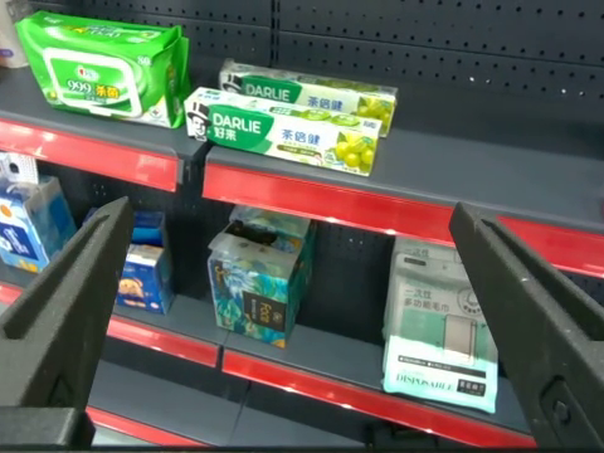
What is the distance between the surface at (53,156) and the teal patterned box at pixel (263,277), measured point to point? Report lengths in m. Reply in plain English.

I'd say 0.315 metres.

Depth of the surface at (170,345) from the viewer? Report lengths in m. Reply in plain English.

Roughly 0.696 metres.

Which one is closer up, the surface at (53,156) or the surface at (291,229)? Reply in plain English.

The surface at (53,156) is closer to the camera.

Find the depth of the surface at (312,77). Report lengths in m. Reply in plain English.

Somewhere near 0.507 metres.

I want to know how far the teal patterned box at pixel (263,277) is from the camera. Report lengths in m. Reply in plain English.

Around 0.596 metres.

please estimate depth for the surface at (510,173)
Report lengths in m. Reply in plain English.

I'd estimate 0.474 metres.

